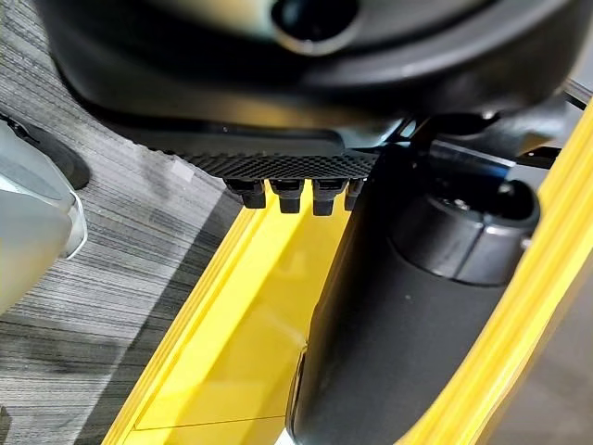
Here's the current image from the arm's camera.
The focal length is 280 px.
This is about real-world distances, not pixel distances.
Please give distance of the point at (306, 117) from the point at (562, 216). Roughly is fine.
Just about 29 centimetres.
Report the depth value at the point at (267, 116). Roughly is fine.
The camera is 5 centimetres from the point at (267, 116).
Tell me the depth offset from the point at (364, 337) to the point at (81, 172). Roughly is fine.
The point at (81, 172) is 41 centimetres farther back.
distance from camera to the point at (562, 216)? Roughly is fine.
24 centimetres.
